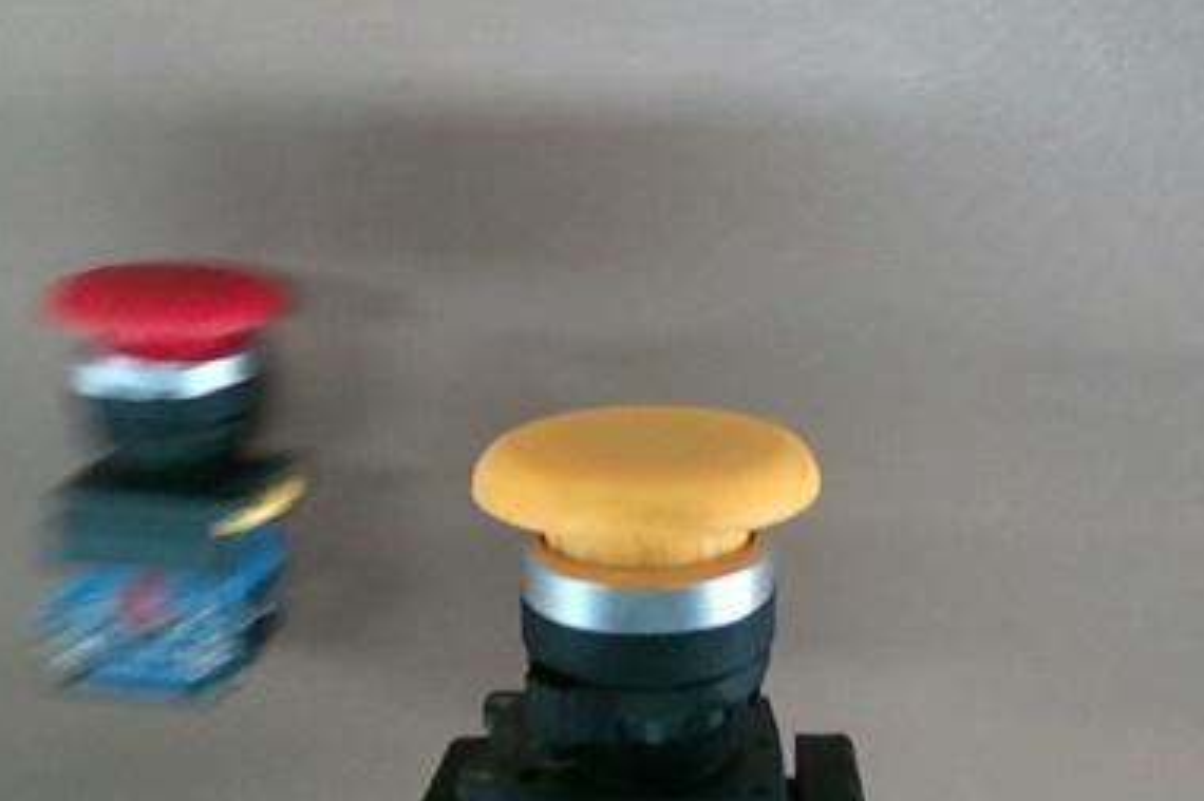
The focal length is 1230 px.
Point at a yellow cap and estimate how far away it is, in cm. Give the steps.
Position in the image: (628, 489)
Edges: (473, 487), (815, 487)
Span in pixels = 815 - 473 = 342 px
Real span: about 4.1 cm
Distance = focal length * real span / span in pixels = 1230 * 4.1 / 342 = 14.7 cm
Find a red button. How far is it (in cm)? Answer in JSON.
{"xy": [175, 315], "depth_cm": 22.1}
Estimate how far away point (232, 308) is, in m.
0.227
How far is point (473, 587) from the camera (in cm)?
25.8
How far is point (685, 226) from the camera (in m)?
0.242
